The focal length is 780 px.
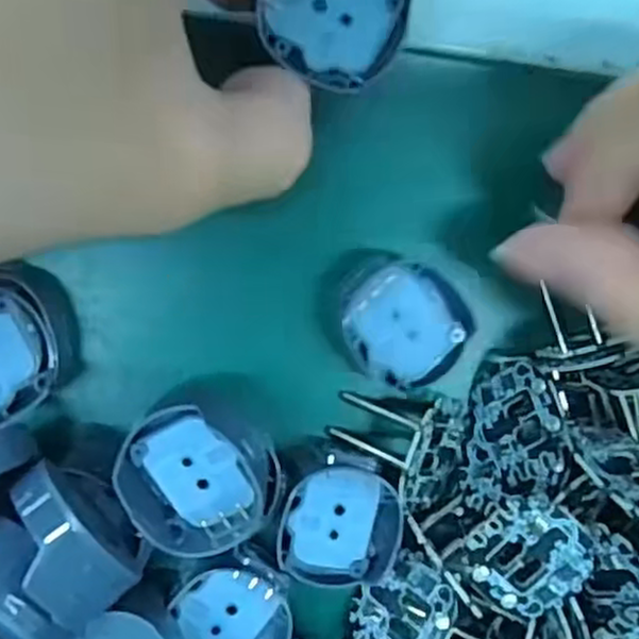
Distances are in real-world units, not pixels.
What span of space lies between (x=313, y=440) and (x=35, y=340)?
6.0cm

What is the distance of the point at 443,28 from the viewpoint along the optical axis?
162mm

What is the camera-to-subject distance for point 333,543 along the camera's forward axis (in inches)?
6.42

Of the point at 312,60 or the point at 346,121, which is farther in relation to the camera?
the point at 346,121

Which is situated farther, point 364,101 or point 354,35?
point 364,101

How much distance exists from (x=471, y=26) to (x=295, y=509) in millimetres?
108

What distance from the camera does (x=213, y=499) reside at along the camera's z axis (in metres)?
0.149

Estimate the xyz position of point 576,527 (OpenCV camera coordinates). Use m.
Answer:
(0.049, 0.040, 0.148)

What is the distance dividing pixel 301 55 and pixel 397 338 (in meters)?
0.059

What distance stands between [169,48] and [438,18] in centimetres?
8.7

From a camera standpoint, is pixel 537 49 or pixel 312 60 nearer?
pixel 312 60

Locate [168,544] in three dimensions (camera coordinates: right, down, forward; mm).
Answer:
(-28, 42, 146)

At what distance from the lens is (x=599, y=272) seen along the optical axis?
0.132 m

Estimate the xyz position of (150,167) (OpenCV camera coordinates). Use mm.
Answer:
(-20, -18, 92)

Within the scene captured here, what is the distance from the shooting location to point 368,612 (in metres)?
0.167

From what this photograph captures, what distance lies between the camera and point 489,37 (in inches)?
6.45

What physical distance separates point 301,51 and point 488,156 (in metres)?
0.051

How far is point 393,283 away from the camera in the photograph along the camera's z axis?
159 mm

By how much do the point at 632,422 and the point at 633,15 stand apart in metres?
0.087

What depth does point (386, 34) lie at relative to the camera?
141 mm

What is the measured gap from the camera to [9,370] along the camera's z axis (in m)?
0.143
